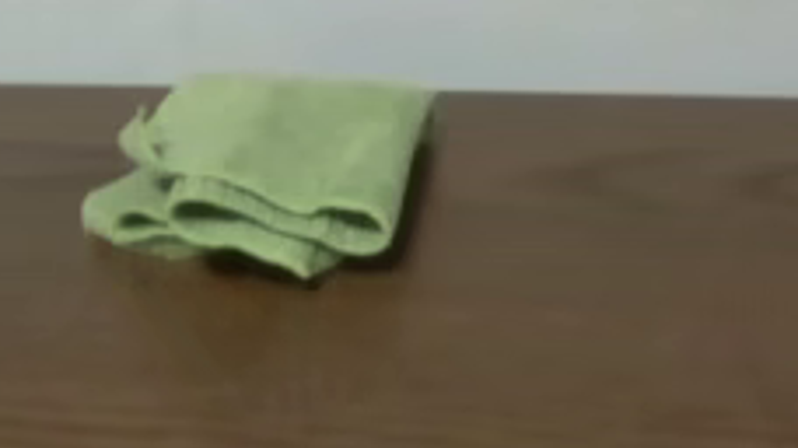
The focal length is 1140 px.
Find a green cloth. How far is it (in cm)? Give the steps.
Pixel: (274, 159)
Edge pixels: (119, 145), (402, 190)
Span in pixels = √((402 - 119)² + (190 - 145)²) = 287 px
Actual span ≈ 12.8 cm
Distance = focal length × actual span / span in pixels = 1140 × 12.8 / 287 = 50.8 cm
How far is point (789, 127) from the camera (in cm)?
57.7
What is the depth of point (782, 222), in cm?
49.6
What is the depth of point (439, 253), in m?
0.486
